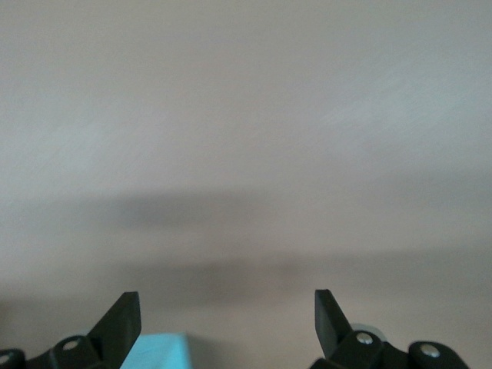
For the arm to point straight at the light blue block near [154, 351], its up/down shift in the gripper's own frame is 9.5 cm down.
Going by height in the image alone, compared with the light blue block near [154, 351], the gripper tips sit higher.
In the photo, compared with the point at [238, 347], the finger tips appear higher.
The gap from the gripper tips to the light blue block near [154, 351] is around 14.3 cm.
